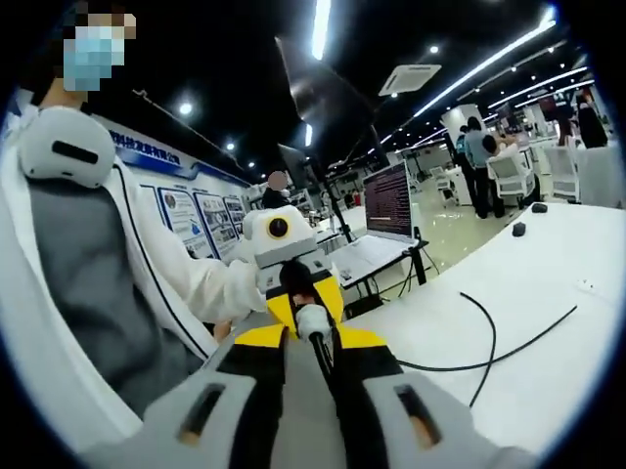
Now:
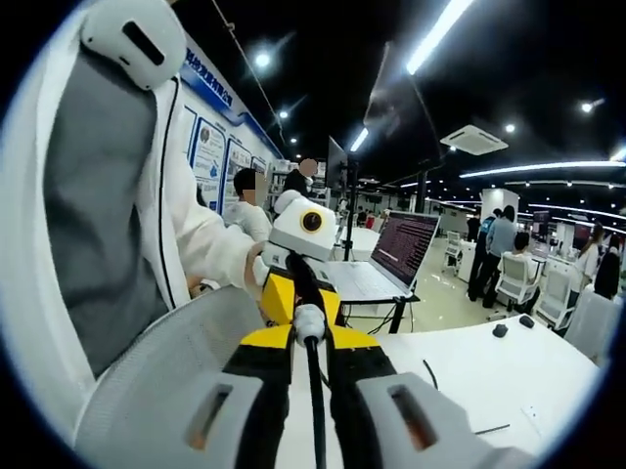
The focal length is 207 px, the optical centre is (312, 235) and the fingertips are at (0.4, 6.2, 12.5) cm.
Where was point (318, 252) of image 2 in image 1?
[301, 248]
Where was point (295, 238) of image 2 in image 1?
[275, 250]
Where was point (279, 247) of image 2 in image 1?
[270, 267]
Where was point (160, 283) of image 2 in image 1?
[187, 342]
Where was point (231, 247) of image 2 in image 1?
[240, 281]
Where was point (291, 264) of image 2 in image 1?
[284, 275]
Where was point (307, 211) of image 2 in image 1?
[269, 220]
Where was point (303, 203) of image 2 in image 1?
[264, 215]
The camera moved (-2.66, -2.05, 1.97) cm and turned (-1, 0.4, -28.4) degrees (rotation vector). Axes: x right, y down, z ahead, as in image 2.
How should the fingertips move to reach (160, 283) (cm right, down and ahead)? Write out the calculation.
In image 1: (187, 342)
Lens distortion: too large to triangulate
Estimated depth ≈ 22.4 cm
Right of the camera ≈ -21.1 cm
Down from the camera ≈ 6.7 cm
From the fingertips = (right, down, depth) - fingertips = (-21.1, 6.7, 22.4) - (0.4, 6.2, 12.5) = (-21.5, 0.5, 9.9) cm
Between the fingers? no
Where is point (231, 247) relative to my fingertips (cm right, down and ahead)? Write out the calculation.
In image 1: (240, 281)
Lens distortion: too large to triangulate
Estimated depth ≈ 32.5 cm
Right of the camera ≈ -13.6 cm
Down from the camera ≈ 2.0 cm
From the fingertips = (right, down, depth) - fingertips = (-13.6, 2.0, 32.5) - (0.4, 6.2, 12.5) = (-14.0, -4.2, 20.0) cm
Between the fingers? no
